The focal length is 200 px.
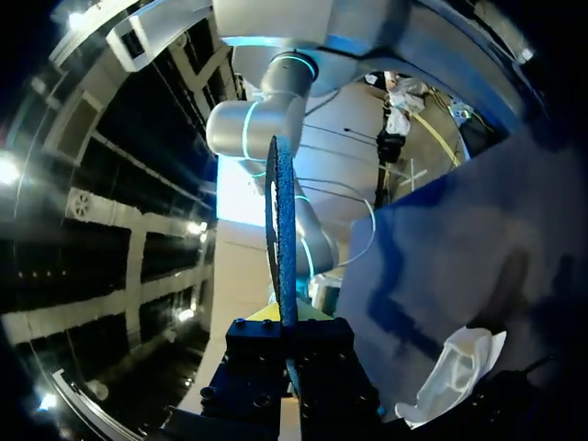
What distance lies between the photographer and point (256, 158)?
1.171ft

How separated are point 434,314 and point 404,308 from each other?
121mm

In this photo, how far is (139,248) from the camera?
3.379m

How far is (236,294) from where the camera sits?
7.655 ft

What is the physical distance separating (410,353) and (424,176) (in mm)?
1607

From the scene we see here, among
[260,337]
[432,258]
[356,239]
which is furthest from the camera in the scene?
[356,239]

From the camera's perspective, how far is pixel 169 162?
13.150 ft

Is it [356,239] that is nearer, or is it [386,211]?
[386,211]

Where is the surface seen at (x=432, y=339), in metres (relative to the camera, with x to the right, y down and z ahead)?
(0.308, 0.252, 0.288)

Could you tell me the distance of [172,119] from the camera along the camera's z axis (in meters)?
3.679

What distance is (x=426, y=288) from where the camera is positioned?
370 mm

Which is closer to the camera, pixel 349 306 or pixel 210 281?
pixel 349 306

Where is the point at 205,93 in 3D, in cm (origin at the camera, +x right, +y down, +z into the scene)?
(-261.5, -396.0, 441.8)

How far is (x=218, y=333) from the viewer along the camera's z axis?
7.746ft

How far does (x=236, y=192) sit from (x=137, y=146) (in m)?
3.319

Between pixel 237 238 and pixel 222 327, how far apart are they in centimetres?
135.1

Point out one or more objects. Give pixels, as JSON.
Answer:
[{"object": "insole", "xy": [280, 230]}]

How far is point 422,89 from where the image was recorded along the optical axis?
1.265m
